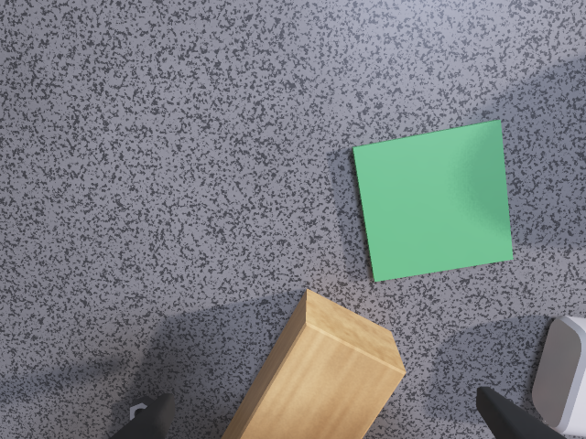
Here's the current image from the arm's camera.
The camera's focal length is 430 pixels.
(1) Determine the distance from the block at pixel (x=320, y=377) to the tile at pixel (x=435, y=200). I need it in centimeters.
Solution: 7.0 cm
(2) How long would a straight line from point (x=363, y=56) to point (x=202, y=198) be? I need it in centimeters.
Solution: 7.4 cm
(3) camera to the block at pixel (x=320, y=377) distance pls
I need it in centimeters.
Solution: 13.7 cm
